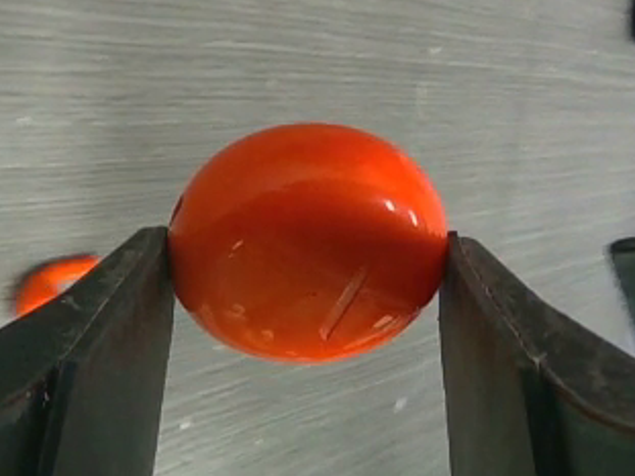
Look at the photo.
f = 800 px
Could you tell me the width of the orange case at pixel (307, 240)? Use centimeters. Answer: About 4.7 centimetres, judging by the image.
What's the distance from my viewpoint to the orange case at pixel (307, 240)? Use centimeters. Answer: It's 12.9 centimetres away.
